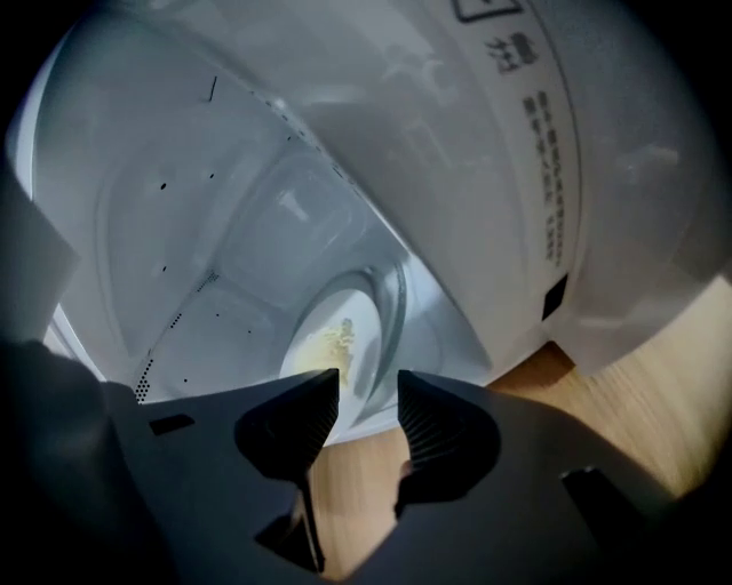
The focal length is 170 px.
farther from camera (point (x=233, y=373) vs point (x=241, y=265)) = point (x=241, y=265)
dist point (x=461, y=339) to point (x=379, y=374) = 6.1 centimeters
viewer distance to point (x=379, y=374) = 11.7 centimeters
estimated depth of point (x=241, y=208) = 21.4 centimeters
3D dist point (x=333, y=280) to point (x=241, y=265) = 17.7 centimeters
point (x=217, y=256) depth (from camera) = 24.5 centimeters
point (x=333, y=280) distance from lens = 26.2 centimeters
